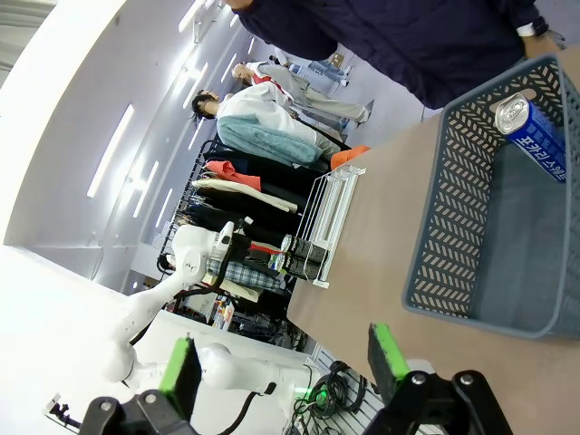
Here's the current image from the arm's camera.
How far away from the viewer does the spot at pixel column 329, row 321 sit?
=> 0.829 meters.
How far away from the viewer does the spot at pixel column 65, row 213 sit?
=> 2.706 meters.
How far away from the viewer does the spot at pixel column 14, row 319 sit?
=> 1.208 meters.
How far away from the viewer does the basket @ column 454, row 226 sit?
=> 0.425 meters.
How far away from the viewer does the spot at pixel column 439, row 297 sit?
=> 0.411 meters.
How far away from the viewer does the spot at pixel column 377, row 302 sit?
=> 0.660 meters.
